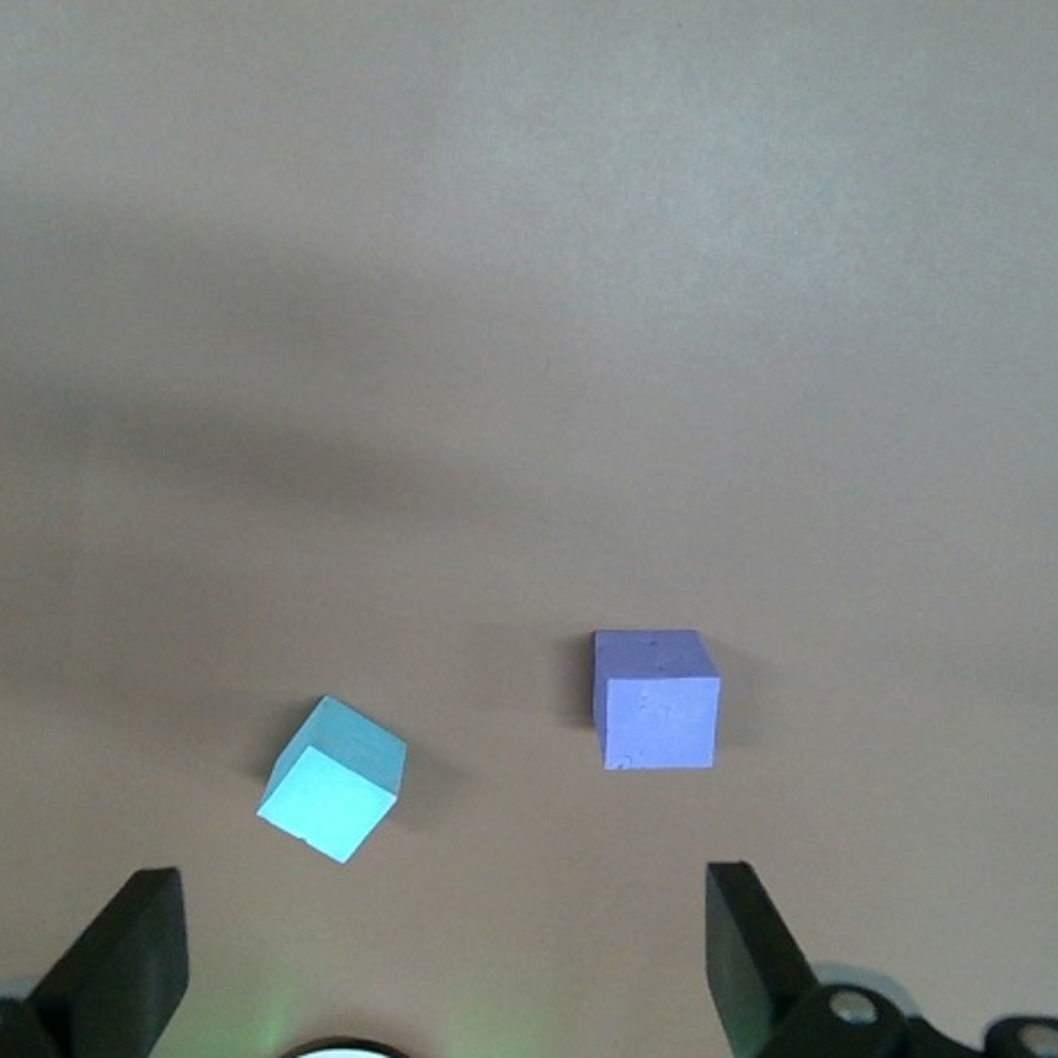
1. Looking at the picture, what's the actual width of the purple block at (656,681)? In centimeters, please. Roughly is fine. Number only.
7
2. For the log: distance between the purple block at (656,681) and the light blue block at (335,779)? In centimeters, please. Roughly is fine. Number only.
19
